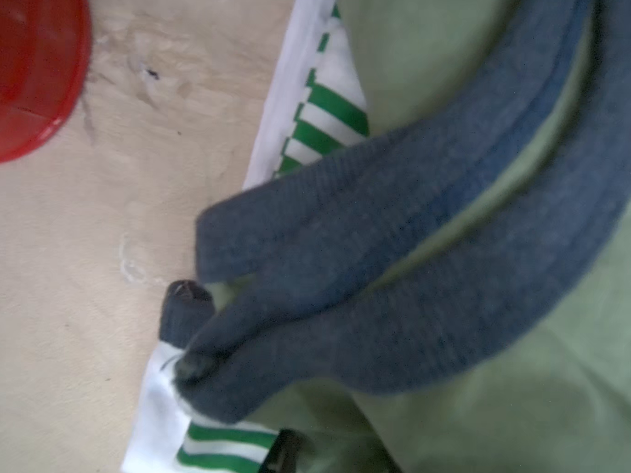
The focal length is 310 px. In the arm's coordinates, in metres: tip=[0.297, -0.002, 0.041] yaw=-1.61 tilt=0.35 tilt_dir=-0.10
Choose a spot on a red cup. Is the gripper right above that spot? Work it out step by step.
Red cup: pixel (2, 47)
Going straight down, the gripper lands at: (343, 390)
Gap right in the image ≈ -0.089 m
Gap up in the image ≈ 0.105 m
Image right, in the arm's axes = (cos(yaw), sin(yaw)) = (cos(-1.61), sin(-1.61)) = (-0.039, -0.999)
Image up, in the arm's axes = (-sin(yaw), cos(yaw)) = (0.999, -0.039)
Move = gap right × image right + gap up × image up = -0.089 × (-0.039, -0.999) + 0.105 × (0.999, -0.039) = (0.108, 0.085) m
Goal = tip + move = (0.297, -0.002) + (0.108, 0.085) = (0.405, 0.083) m
Distance to move = √(0.108² + 0.085²) = 0.137 m
Lined up (within 0.02 m)? 0.137 ≥ 0.02, so no
